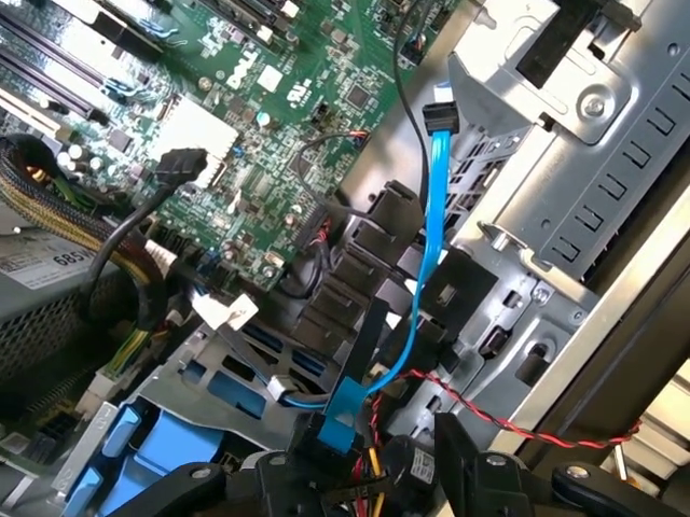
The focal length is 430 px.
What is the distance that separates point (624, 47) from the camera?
20.3 cm

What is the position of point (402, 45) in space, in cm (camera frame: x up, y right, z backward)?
(14.2, 3.8, -27.5)

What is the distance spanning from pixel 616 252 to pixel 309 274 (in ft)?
0.626

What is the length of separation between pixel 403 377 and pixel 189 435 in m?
0.108

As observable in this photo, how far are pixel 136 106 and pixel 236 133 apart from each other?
0.225 feet

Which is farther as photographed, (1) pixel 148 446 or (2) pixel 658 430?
(2) pixel 658 430

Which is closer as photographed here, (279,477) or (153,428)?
(279,477)

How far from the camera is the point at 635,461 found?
36.7cm

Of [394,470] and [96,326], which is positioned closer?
[394,470]

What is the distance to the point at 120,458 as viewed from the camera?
0.178 metres

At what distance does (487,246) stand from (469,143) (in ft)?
0.371

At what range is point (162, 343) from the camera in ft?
0.925

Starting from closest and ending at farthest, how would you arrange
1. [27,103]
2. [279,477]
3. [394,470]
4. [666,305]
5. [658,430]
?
[279,477] < [666,305] < [394,470] < [27,103] < [658,430]

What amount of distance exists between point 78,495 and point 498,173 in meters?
0.233

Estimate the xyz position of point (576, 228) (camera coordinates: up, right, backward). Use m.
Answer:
(0.018, 0.119, -0.216)

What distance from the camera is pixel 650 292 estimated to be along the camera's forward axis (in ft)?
0.495

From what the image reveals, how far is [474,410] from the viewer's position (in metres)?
0.166

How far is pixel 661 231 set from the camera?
14.8cm

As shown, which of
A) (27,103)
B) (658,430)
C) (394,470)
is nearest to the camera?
(394,470)

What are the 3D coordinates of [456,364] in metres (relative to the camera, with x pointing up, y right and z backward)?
(-0.050, 0.056, -0.210)

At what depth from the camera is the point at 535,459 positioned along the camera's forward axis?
15.9cm

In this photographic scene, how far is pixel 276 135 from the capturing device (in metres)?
0.282

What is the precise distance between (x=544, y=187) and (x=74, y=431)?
0.257 metres
